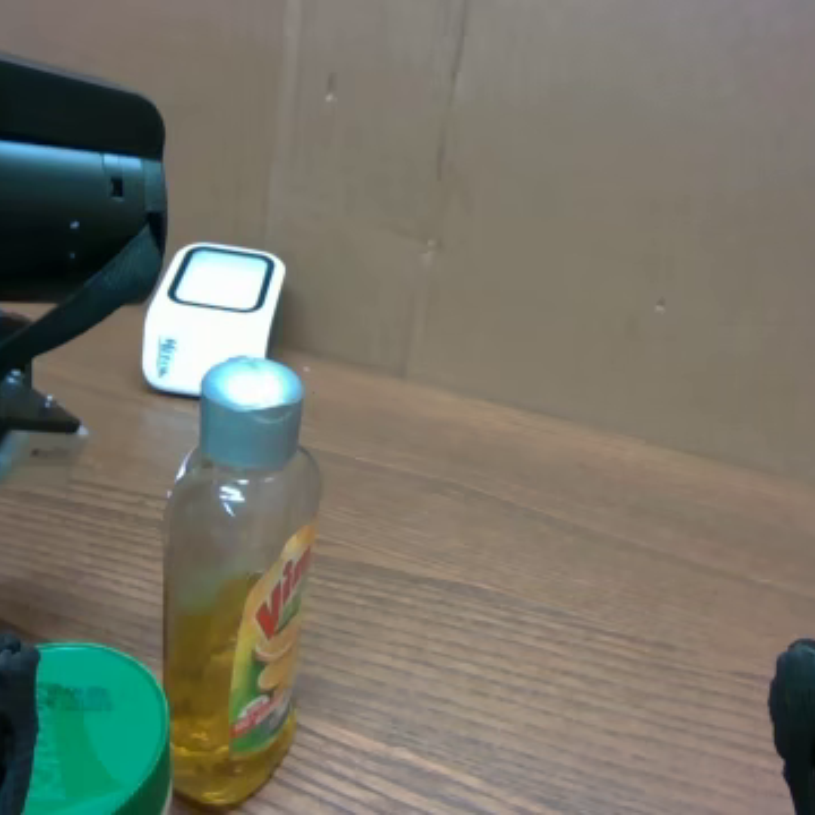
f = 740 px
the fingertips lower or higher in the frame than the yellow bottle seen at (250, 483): Lower.
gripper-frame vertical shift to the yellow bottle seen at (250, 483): Down: 4 centimetres.
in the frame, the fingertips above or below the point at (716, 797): Above.
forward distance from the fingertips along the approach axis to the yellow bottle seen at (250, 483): 12 centimetres.
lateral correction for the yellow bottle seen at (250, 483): Left: 5 centimetres.
